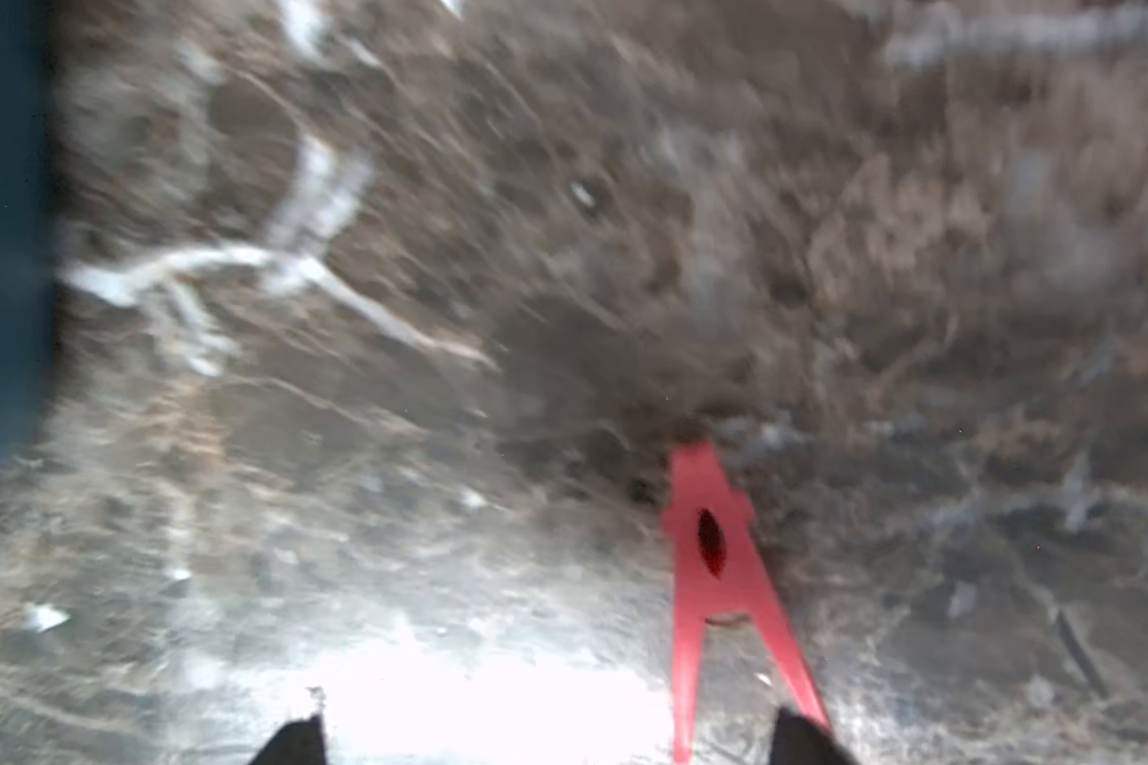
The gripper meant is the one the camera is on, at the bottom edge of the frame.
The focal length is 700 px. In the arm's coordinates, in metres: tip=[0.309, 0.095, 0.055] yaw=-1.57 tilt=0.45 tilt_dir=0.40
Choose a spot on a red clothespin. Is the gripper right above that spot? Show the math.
Red clothespin: pixel (716, 559)
Where the gripper would land: (586, 604)
Offset right in the image ~ 0.025 m
Offset up in the image ~ 0.014 m
Image right, in the arm's axes = (cos(yaw), sin(yaw)) = (cos(-1.57), sin(-1.57)) = (0.001, -1.000)
Image up, in the arm's axes = (-sin(yaw), cos(yaw)) = (1.000, 0.001)
Move = offset right * image right + offset up * image up = 0.025 * (0.001, -1.000) + 0.014 * (1.000, 0.001) = (0.014, -0.025) m
New position = tip + move = (0.309, 0.095) + (0.014, -0.025) = (0.323, 0.070) m
Distance to move = sqrt(0.014**2 + (-0.025)**2) = 0.029 m
Lined up (within 0.02 m)? 0.029 >= 0.02, so no
